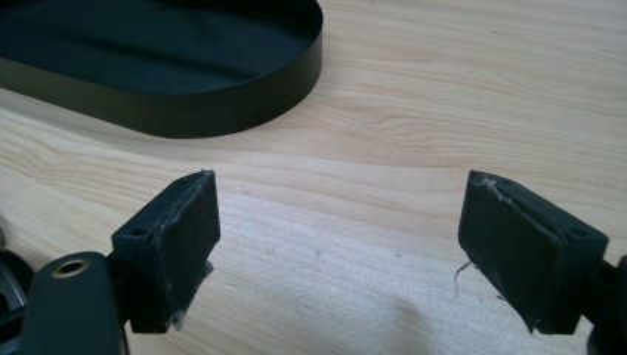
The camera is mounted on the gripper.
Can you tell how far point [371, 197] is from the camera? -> 16.0cm
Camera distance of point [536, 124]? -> 19.6cm
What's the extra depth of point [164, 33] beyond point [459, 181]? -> 9.0cm
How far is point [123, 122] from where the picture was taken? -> 18.4cm
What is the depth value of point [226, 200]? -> 15.9cm
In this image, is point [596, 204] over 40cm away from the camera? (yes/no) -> no
